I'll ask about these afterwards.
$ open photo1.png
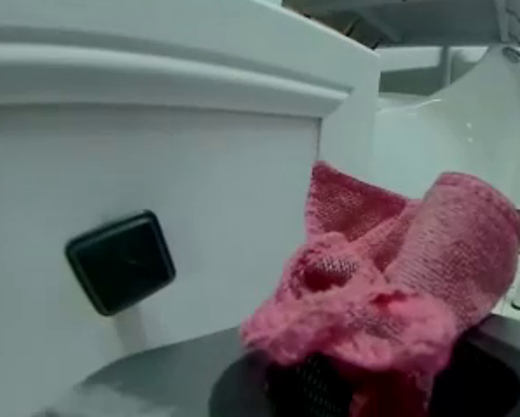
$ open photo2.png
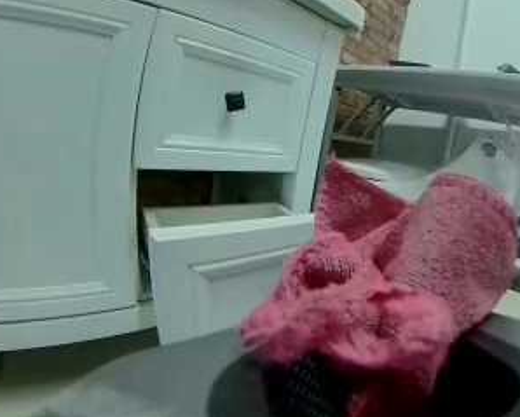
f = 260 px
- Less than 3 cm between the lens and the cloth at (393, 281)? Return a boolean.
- False
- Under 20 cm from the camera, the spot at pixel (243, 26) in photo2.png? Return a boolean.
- False
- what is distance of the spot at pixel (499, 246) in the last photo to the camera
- 5.8 cm
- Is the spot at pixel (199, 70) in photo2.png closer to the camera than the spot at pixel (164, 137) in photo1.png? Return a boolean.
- False
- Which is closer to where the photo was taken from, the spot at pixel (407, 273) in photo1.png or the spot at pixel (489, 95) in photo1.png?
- The spot at pixel (407, 273) in photo1.png
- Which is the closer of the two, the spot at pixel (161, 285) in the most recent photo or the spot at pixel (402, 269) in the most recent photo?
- The spot at pixel (402, 269) in the most recent photo
